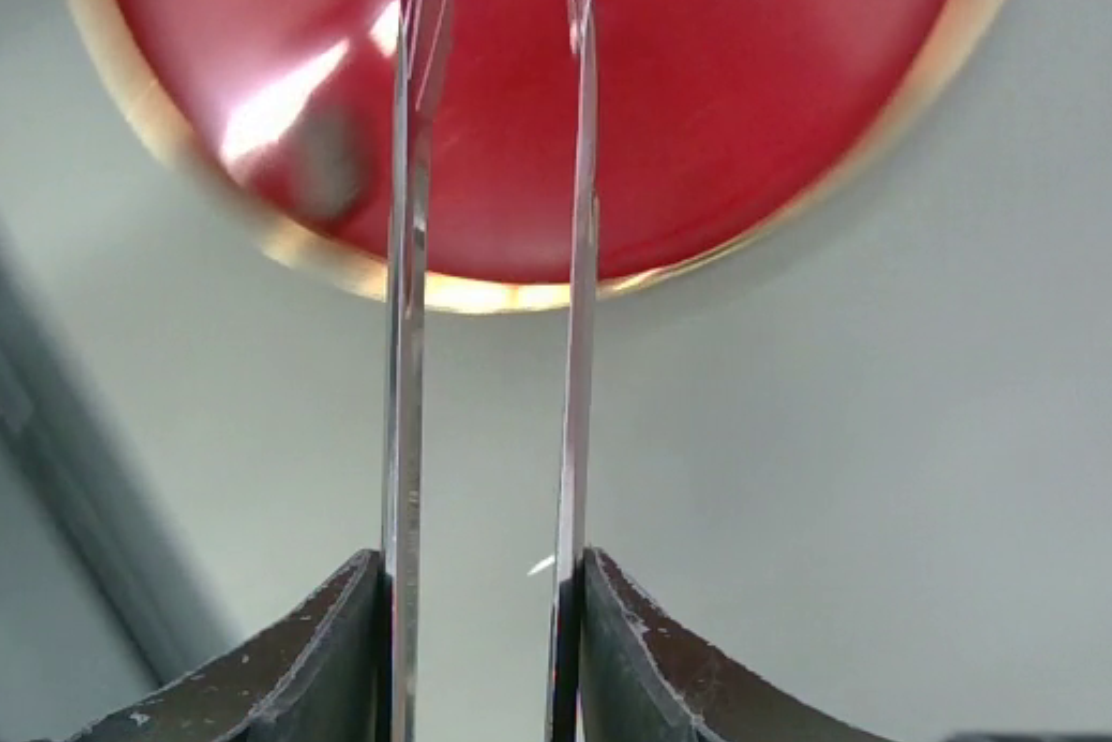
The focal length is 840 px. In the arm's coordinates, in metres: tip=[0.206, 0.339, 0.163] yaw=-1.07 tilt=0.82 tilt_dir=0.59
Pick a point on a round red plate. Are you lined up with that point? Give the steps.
Round red plate: pixel (755, 52)
Where the gripper would land if lowered vertically: (522, 488)
Offset right in the picture ≈ 0.075 m
Offset up in the picture ≈ 0.144 m
Picture right, in the arm's axes = (cos(yaw), sin(yaw)) = (cos(-1.07), sin(-1.07)) = (0.480, -0.877)
Picture up, in the arm's axes = (-sin(yaw), cos(yaw)) = (0.877, 0.480)
Move = offset right · picture right + offset up · picture up = 0.075 · (0.480, -0.877) + 0.144 · (0.877, 0.480) = (0.162, 0.003) m
Goal = tip + move = (0.206, 0.339) + (0.162, 0.003) = (0.368, 0.342) m
Distance to move = √(0.162² + 0.003²) = 0.162 m
Lined up (within 0.02 m)? 0.162 ≥ 0.02, so no
